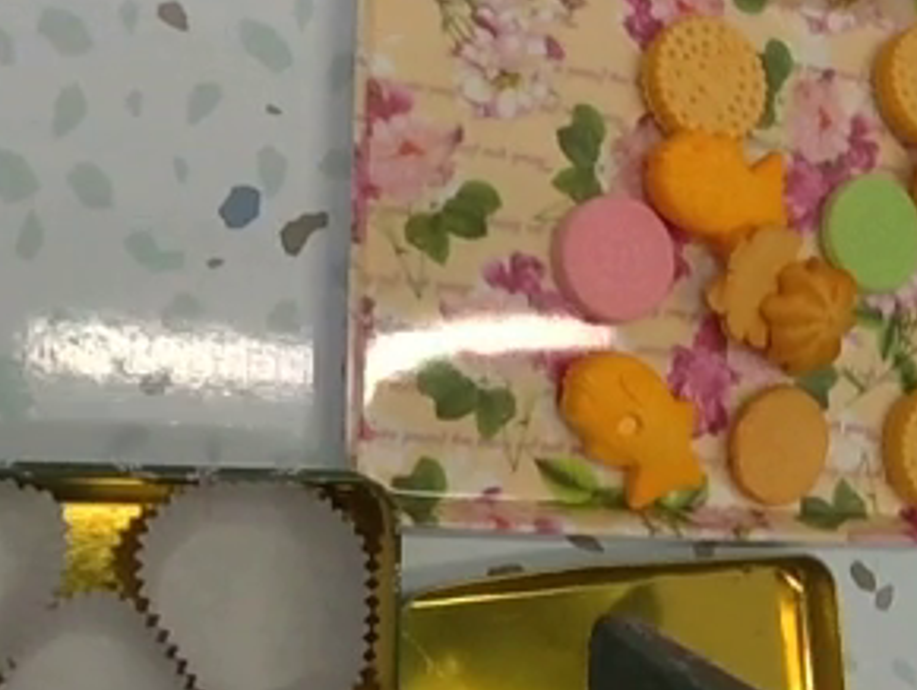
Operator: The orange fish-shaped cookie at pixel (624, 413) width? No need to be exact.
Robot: Roughly 0.03 m
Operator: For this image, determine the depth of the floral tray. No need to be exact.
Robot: Roughly 0.43 m
